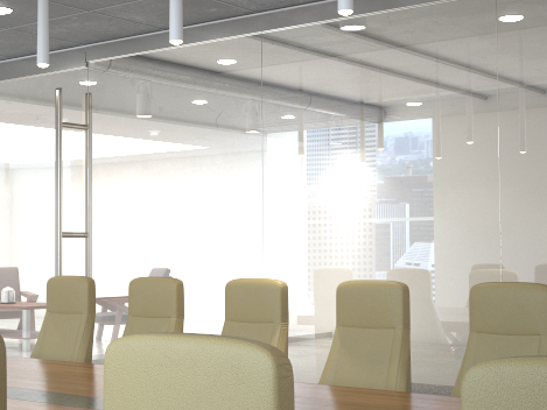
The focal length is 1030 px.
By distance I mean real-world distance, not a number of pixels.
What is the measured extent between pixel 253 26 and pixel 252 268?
1.97 m

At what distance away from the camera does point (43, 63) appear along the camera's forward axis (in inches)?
228

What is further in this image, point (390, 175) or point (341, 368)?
point (390, 175)

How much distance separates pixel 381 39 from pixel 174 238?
251 cm

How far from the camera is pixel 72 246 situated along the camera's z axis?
9614 mm

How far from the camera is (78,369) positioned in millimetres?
5852

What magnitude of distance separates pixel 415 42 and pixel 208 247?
2.45 m

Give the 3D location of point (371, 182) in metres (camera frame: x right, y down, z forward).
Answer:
(0.73, -0.17, 7.78)

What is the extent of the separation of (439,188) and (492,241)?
0.55m

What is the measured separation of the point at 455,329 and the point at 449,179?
1050 mm

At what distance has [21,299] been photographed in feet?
32.8

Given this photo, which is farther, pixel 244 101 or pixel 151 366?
pixel 244 101

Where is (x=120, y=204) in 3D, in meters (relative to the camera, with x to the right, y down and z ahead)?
(-1.38, -0.01, 9.27)

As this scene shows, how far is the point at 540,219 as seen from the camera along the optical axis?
7.03 metres

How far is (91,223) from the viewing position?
9.48m

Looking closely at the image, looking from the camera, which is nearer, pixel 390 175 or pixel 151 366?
pixel 151 366

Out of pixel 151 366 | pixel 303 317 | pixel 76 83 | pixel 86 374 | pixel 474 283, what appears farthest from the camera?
pixel 76 83

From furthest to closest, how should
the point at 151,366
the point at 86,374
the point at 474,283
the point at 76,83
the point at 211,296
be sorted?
1. the point at 76,83
2. the point at 211,296
3. the point at 474,283
4. the point at 86,374
5. the point at 151,366

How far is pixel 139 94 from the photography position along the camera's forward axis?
9175mm

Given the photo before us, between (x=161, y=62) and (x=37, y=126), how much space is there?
167 centimetres

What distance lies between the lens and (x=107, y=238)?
935 cm

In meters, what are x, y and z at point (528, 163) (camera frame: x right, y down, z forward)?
(1.71, -0.28, 7.08)

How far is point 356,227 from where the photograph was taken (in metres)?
7.84
